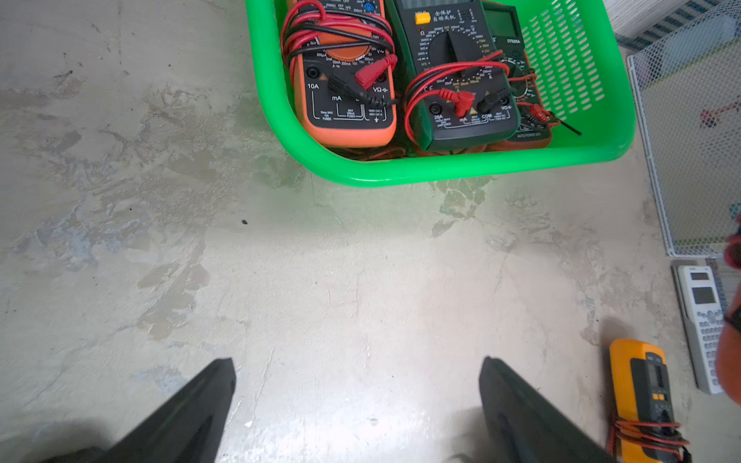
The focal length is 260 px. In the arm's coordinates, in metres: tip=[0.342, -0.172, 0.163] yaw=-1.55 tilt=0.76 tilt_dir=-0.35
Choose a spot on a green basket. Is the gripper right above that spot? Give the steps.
Green basket: pixel (567, 31)
Going straight down, the gripper lands at: (307, 324)
Offset right in the image ≈ 0.276 m
Offset up in the image ≈ 0.302 m
Image right, in the arm's axes = (cos(yaw), sin(yaw)) = (cos(-1.55), sin(-1.55)) = (0.021, -1.000)
Image up, in the arm's axes = (-sin(yaw), cos(yaw)) = (1.000, 0.021)
Move = offset right · image right + offset up · image up = 0.276 · (0.021, -1.000) + 0.302 · (1.000, 0.021) = (0.308, -0.270) m
New position = tip + move = (0.342, -0.172) + (0.308, -0.270) = (0.650, -0.442) m
Length of the move = √(0.308² + (-0.270)²) = 0.410 m
Lined up (within 0.02 m)? 0.410 ≥ 0.02, so no
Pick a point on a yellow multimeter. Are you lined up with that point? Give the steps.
Yellow multimeter: pixel (636, 359)
Going straight down, the gripper lands at: (307, 324)
Offset right in the image ≈ 0.365 m
Offset up in the image ≈ -0.046 m
Image right, in the arm's axes = (cos(yaw), sin(yaw)) = (cos(-1.55), sin(-1.55)) = (0.021, -1.000)
Image up, in the arm's axes = (-sin(yaw), cos(yaw)) = (1.000, 0.021)
Move = offset right · image right + offset up · image up = 0.365 · (0.021, -1.000) + (-0.046) · (1.000, 0.021) = (-0.038, -0.366) m
New position = tip + move = (0.342, -0.172) + (-0.038, -0.366) = (0.304, -0.538) m
Length of the move = √((-0.038)² + (-0.366)²) = 0.368 m
Lined up (within 0.02 m)? 0.368 ≥ 0.02, so no
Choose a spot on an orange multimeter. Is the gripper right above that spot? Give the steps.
Orange multimeter: pixel (343, 121)
Going straight down, the gripper lands at: (307, 324)
Offset right in the image ≈ 0.009 m
Offset up in the image ≈ 0.137 m
Image right, in the arm's axes = (cos(yaw), sin(yaw)) = (cos(-1.55), sin(-1.55)) = (0.021, -1.000)
Image up, in the arm's axes = (-sin(yaw), cos(yaw)) = (1.000, 0.021)
Move = offset right · image right + offset up · image up = 0.009 · (0.021, -1.000) + 0.137 · (1.000, 0.021) = (0.137, -0.006) m
New position = tip + move = (0.342, -0.172) + (0.137, -0.006) = (0.479, -0.178) m
Length of the move = √(0.137² + (-0.006)²) = 0.137 m
Lined up (within 0.02 m)? 0.137 ≥ 0.02, so no
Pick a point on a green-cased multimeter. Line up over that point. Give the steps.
Green-cased multimeter: pixel (441, 31)
Going straight down, the gripper lands at: (307, 324)
Offset right in the image ≈ 0.085 m
Offset up in the image ≈ 0.218 m
Image right, in the arm's axes = (cos(yaw), sin(yaw)) = (cos(-1.55), sin(-1.55)) = (0.021, -1.000)
Image up, in the arm's axes = (-sin(yaw), cos(yaw)) = (1.000, 0.021)
Move = offset right · image right + offset up · image up = 0.085 · (0.021, -1.000) + 0.218 · (1.000, 0.021) = (0.220, -0.080) m
New position = tip + move = (0.342, -0.172) + (0.220, -0.080) = (0.562, -0.252) m
Length of the move = √(0.220² + (-0.080)²) = 0.234 m
Lined up to begin with (within 0.02 m)? 0.234 ≥ 0.02, so no
